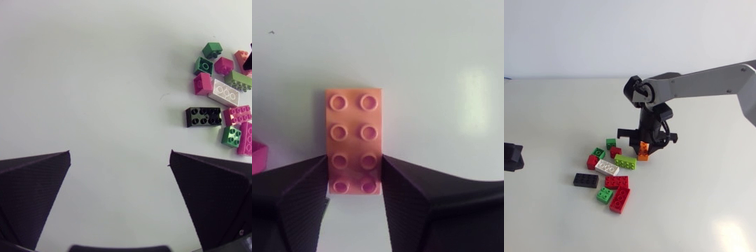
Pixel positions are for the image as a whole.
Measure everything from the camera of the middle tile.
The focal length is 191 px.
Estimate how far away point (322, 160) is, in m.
0.095
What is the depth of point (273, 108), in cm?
12.5
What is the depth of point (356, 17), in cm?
11.7
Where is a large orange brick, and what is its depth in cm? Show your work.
Pixel: (354, 132)
Opposite edges: (326, 141), (381, 141)
Span in pixels = 381 - 326 = 55 px
True span ≈ 3.2 cm
Distance from the camera = focal length · true span / span in pixels = 191 · 3.2 / 55 = 11.1 cm
